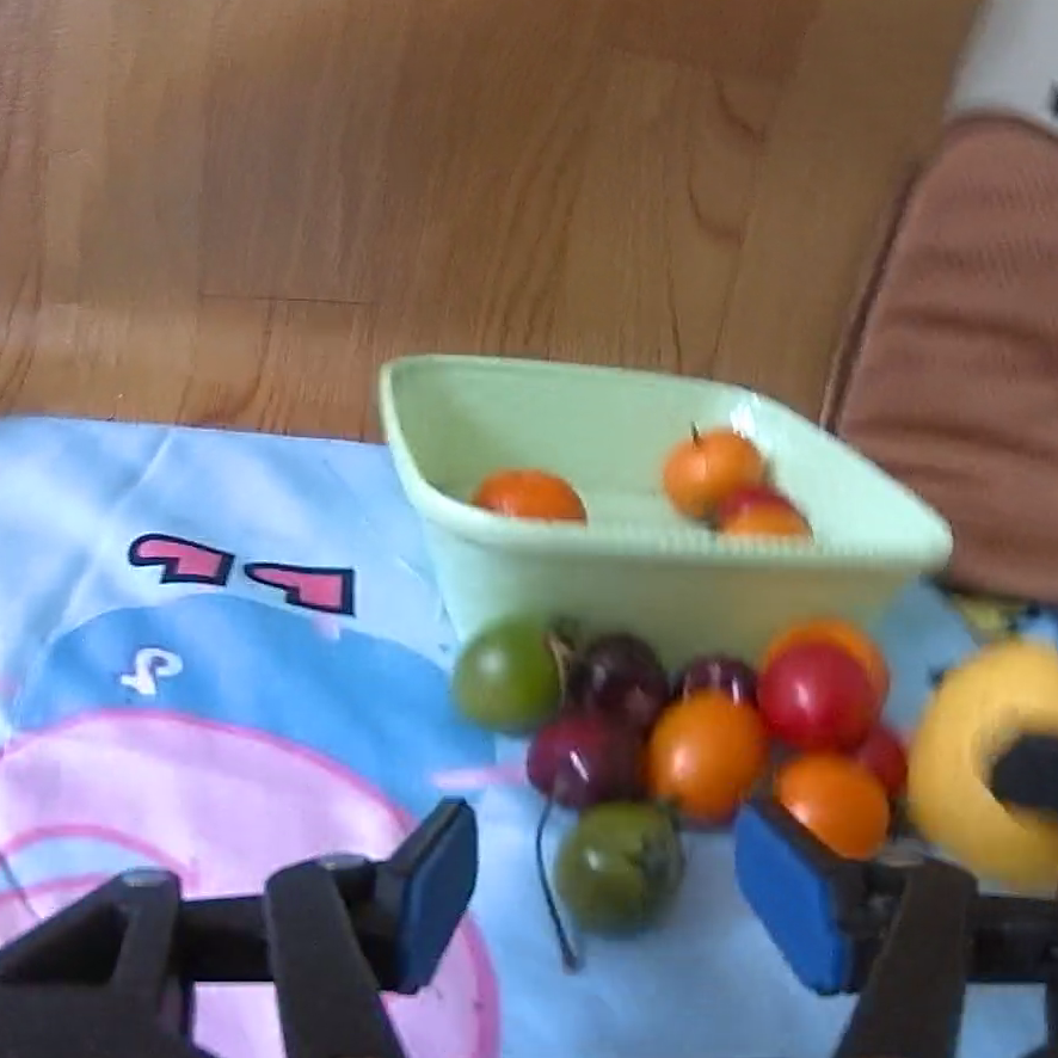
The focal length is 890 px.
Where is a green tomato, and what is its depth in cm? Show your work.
Location: (617, 862)
Edge pixels: (614, 803), (621, 936)
Size in pixels = √((621 − 614)² + (936 − 803)²) = 133 px
Actual size ≈ 2.8 cm
Distance = focal length × actual size ÷ size in pixels = 890 × 2.8 ÷ 133 = 18.7 cm
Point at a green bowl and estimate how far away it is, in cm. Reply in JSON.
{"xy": [669, 574], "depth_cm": 23.4}
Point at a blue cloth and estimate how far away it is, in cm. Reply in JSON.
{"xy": [0, 627], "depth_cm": 21.6}
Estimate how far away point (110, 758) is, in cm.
18.8
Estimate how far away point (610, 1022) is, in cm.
16.3
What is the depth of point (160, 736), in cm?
19.9
